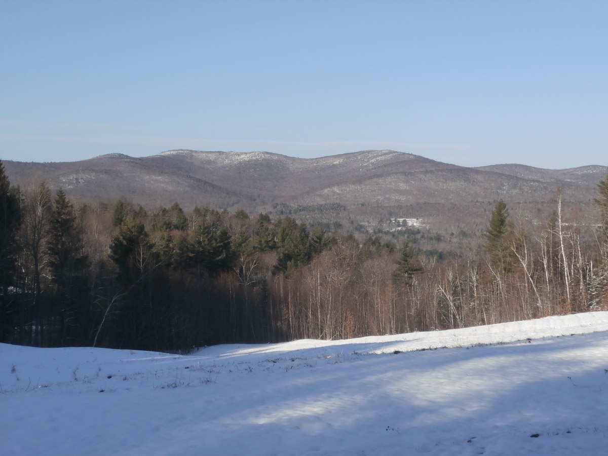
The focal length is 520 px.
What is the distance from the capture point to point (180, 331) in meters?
43.4

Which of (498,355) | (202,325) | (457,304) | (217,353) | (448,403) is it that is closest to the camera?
(448,403)

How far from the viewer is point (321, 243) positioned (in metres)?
65.8

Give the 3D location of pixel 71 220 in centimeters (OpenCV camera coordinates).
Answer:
(-1740, -59, 3891)

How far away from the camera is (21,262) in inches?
1564

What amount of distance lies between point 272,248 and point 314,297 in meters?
14.7

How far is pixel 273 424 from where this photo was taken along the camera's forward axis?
891 centimetres

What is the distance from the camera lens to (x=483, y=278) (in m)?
53.4

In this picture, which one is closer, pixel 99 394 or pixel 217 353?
pixel 99 394

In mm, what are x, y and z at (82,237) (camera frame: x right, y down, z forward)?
(-17454, 738, 41000)

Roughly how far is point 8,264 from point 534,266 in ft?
142

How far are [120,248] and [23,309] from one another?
8025mm

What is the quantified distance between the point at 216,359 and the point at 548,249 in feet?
120

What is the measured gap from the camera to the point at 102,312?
41.2 m

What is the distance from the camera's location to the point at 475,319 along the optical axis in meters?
51.1

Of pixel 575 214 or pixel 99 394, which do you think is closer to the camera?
pixel 99 394

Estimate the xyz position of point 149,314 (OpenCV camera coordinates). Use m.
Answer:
(-12.29, 6.88, 41.47)

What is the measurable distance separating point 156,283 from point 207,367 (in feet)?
90.4

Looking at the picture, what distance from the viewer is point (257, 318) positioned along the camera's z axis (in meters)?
53.3

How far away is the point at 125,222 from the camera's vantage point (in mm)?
41844

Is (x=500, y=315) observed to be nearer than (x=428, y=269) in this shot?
Yes

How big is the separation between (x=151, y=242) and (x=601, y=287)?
34.7 metres

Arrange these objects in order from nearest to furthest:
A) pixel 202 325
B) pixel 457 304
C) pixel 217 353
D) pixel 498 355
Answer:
pixel 498 355 → pixel 217 353 → pixel 202 325 → pixel 457 304
